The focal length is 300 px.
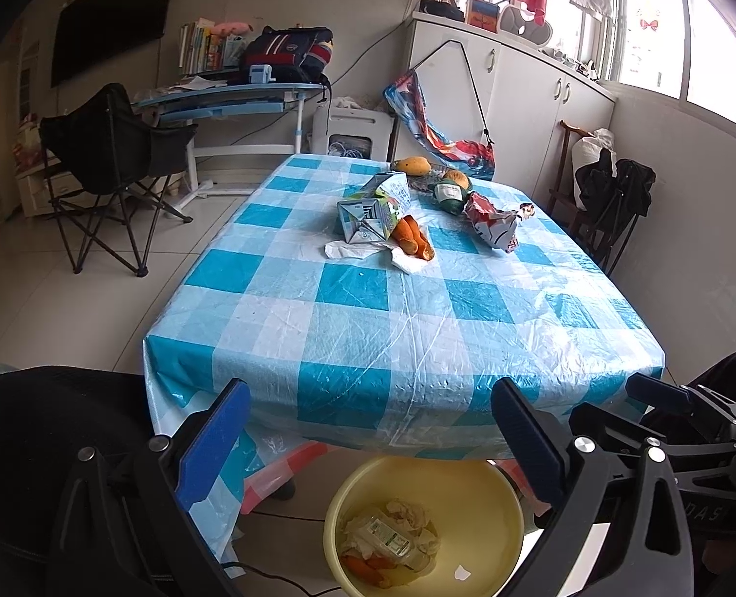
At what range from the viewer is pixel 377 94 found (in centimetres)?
124.3

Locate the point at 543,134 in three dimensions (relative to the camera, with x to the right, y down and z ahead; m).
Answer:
(0.882, -0.828, 1.155)

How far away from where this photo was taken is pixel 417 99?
1.06 metres

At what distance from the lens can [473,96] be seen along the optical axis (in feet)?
3.48

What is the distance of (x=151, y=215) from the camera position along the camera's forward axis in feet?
3.74

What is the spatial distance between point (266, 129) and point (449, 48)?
3.192ft

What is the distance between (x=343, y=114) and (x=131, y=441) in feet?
4.41

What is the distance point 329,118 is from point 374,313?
1228 millimetres

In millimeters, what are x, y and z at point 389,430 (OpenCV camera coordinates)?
(15, 89, 187)

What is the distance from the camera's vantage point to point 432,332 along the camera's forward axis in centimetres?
20.8

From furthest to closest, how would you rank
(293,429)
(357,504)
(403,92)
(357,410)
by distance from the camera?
(403,92)
(357,504)
(293,429)
(357,410)

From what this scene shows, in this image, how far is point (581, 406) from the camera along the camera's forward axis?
0.11m

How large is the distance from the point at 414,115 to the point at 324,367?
1262 mm

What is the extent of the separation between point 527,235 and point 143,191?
4.953 ft

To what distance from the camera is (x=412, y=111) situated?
3.581ft

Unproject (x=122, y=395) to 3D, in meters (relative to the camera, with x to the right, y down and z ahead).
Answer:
(-0.169, 0.068, 0.148)

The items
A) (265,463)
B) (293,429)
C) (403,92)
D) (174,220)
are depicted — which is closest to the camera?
(293,429)

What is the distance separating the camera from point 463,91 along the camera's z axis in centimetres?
105.0

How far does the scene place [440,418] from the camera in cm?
18.2

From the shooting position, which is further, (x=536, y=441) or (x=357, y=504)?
(x=357, y=504)

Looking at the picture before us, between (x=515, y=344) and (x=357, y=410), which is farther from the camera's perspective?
(x=515, y=344)

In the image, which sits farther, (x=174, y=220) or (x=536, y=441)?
(x=174, y=220)

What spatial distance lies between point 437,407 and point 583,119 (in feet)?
5.71
